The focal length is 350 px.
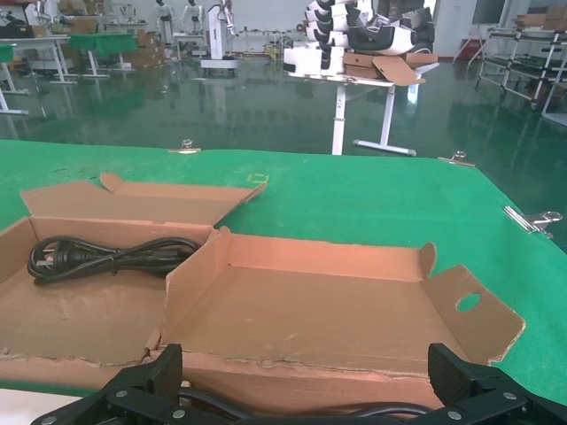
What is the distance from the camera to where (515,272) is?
0.41 meters

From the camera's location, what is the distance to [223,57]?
4.89 meters

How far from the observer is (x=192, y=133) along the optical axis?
3.02 metres

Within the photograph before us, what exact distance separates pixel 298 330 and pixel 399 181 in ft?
1.40

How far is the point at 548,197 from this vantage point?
6.769ft

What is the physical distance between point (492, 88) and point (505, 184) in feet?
10.38

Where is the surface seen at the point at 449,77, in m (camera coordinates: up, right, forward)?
(2.031, 2.431, 5.096)

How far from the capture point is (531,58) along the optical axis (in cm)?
383.7

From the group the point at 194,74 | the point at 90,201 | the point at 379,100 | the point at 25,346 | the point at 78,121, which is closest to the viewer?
the point at 25,346

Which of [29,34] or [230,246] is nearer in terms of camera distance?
[230,246]

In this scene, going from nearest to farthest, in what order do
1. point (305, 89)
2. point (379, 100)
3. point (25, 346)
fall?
point (25, 346) < point (379, 100) < point (305, 89)

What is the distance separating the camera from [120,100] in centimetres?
390.7

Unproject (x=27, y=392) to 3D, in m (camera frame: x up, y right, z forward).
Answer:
(-0.144, -0.209, 0.278)

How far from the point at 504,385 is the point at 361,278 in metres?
0.29

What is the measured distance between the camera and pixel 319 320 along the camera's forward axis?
1.046 ft

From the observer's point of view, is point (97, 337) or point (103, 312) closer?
point (97, 337)

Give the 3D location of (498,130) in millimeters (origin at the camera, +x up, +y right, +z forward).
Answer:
(768, 1947, 3144)

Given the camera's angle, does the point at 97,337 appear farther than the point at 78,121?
No

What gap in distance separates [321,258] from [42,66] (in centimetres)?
562.5

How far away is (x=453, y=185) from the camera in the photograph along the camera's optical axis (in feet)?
2.08

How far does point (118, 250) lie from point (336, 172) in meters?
0.42

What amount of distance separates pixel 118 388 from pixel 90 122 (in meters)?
3.75

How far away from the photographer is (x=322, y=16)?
5.676 ft
